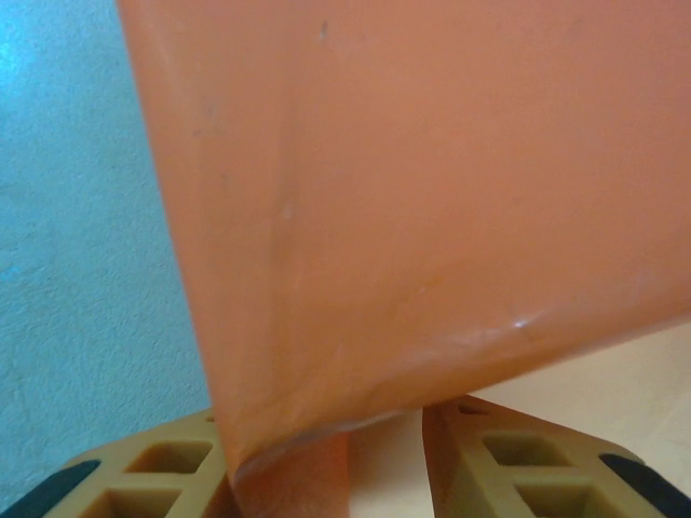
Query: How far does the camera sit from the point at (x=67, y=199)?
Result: That's 0.122 metres.
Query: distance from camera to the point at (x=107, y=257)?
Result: I'd estimate 0.121 metres.
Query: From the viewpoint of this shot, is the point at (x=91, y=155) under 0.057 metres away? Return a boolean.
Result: false
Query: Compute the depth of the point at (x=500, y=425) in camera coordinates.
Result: Somewhere near 0.073 metres.
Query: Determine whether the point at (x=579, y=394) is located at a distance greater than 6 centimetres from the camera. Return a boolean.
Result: true
